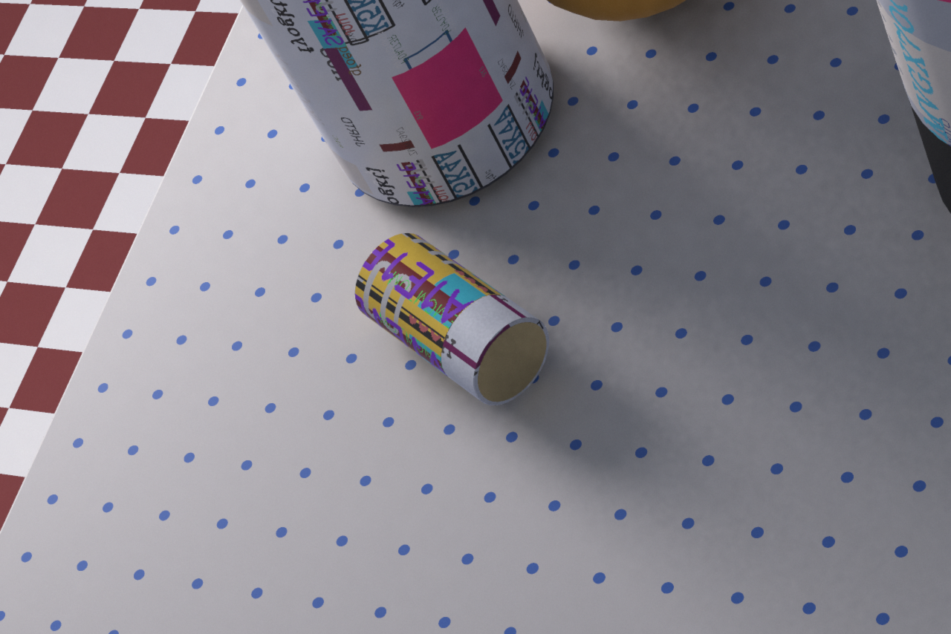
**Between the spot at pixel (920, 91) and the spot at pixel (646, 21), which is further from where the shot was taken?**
the spot at pixel (646, 21)

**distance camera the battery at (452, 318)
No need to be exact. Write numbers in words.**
six hundred eighty-nine millimetres

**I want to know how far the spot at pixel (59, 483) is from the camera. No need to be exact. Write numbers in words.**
seven hundred thirty-five millimetres

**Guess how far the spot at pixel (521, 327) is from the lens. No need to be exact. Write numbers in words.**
six hundred eighty-six millimetres

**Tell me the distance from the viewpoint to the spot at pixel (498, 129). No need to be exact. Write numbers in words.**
seven hundred twenty-eight millimetres

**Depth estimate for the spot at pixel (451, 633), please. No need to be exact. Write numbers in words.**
six hundred sixty-five millimetres

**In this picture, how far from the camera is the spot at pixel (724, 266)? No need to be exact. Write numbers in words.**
seven hundred two millimetres

